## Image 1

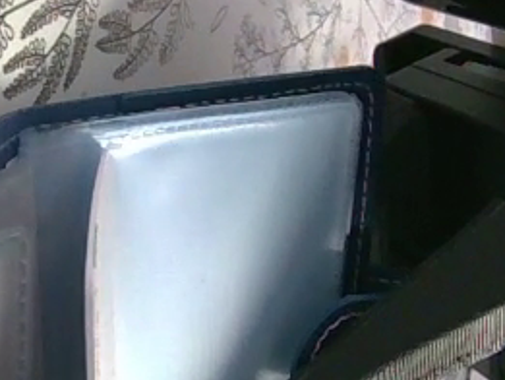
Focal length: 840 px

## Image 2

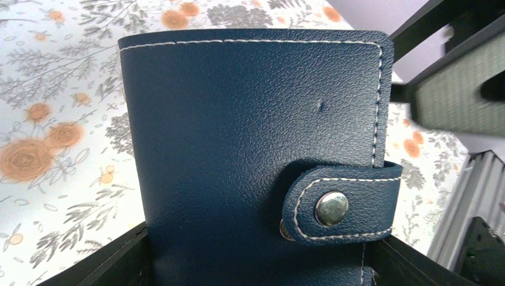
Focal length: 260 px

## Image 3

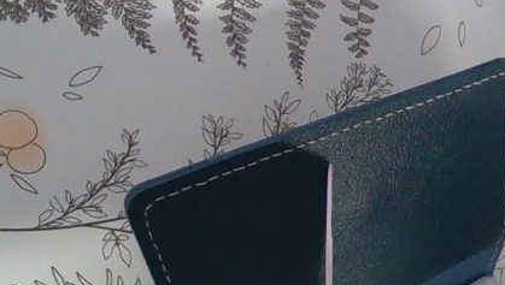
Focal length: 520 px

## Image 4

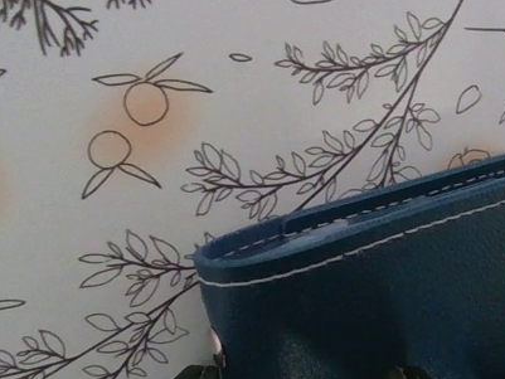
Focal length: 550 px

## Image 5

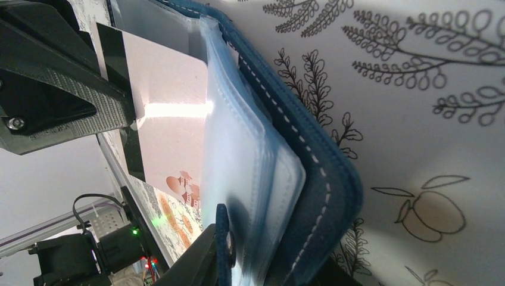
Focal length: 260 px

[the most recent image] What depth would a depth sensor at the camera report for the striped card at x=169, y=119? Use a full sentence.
The striped card at x=169, y=119 appears at a camera distance of 0.108 m.

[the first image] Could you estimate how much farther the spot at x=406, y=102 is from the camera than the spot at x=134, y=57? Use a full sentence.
The spot at x=406, y=102 sits deeper in the scene than the spot at x=134, y=57, by 0.031 m.

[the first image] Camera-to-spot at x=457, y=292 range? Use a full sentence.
Seen from the camera, the spot at x=457, y=292 lies at a depth of 0.143 m.

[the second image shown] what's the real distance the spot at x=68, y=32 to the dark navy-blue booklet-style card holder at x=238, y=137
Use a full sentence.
distance from the spot at x=68, y=32 to the dark navy-blue booklet-style card holder at x=238, y=137 is roughly 0.387 m

